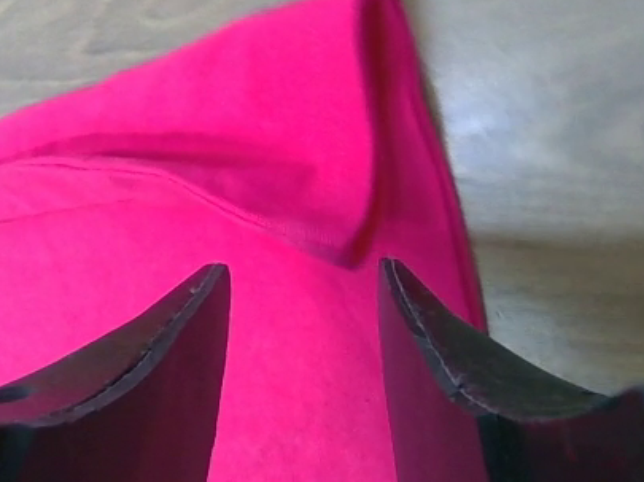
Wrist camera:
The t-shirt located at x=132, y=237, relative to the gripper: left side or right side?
Left.

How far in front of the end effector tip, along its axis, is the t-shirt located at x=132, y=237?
0.062 meters.

